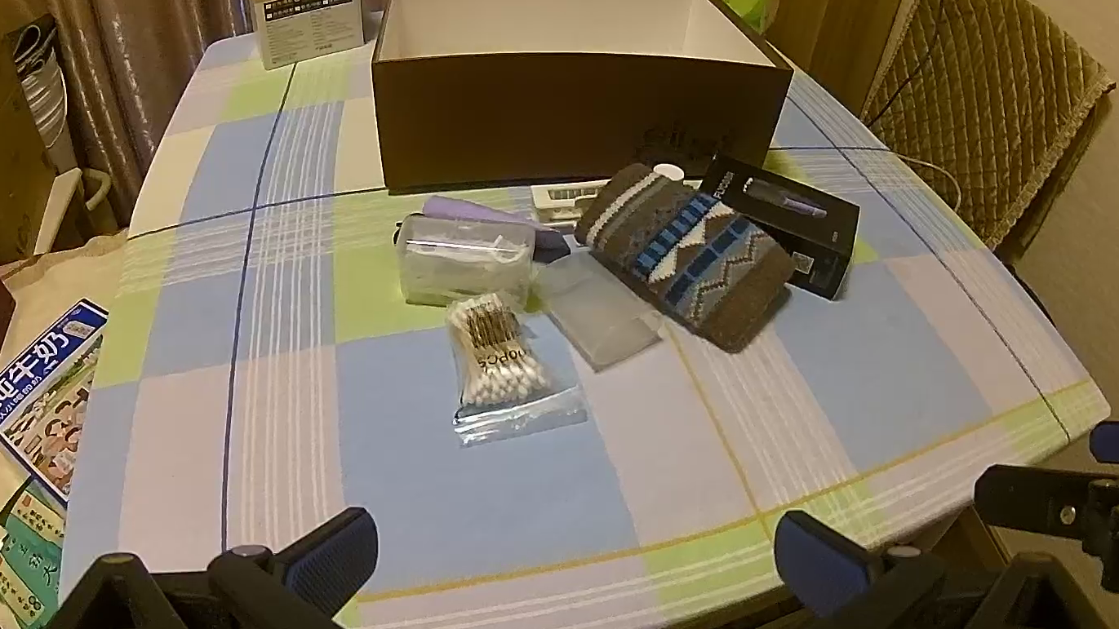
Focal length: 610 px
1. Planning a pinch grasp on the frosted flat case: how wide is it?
Looks like 5.3 cm.
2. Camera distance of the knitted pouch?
Depth: 39.8 cm.
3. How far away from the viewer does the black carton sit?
That's 42.2 cm.
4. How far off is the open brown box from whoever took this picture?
Approximately 44.0 cm.
